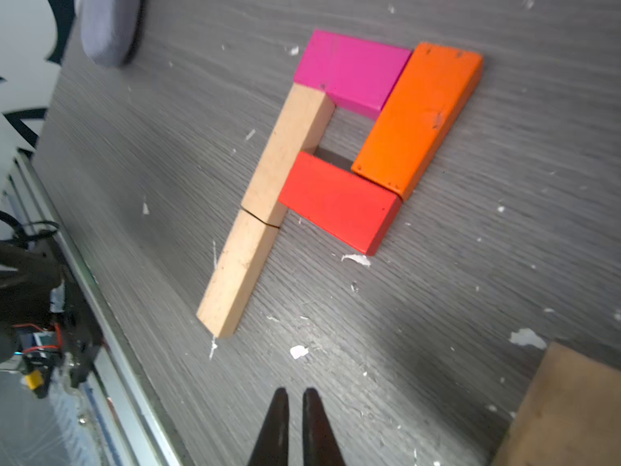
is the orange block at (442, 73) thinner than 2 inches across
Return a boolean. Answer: True
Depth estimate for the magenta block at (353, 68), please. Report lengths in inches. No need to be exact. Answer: 6
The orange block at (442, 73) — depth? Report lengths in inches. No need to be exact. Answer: 5
